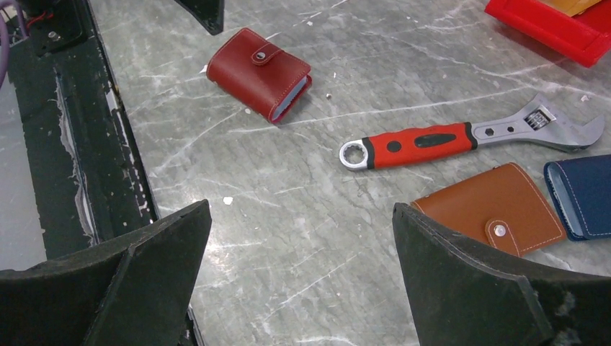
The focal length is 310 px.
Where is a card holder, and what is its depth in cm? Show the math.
Location: (578, 176)
Opposite edges: (576, 159), (585, 239)
Size in the image = √((585 - 576)² + (239 - 159)²) = 81 px
True size ≈ 7.2 cm
Depth = focal length × true size / size in the image = 310 × 7.2 / 81 = 27.6 cm
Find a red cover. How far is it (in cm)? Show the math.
Location: (257, 72)
Opposite edges: (241, 101), (277, 47)
Size in the image = √((277 - 241)² + (101 - 47)²) = 65 px
True size ≈ 7.2 cm
Depth = focal length × true size / size in the image = 310 × 7.2 / 65 = 34.3 cm
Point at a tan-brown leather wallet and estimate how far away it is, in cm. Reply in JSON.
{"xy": [493, 207], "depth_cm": 27.4}
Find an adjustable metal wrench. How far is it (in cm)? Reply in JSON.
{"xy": [540, 124], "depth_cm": 30.4}
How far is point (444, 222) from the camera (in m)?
0.275
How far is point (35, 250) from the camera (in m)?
0.329
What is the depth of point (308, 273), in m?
0.294
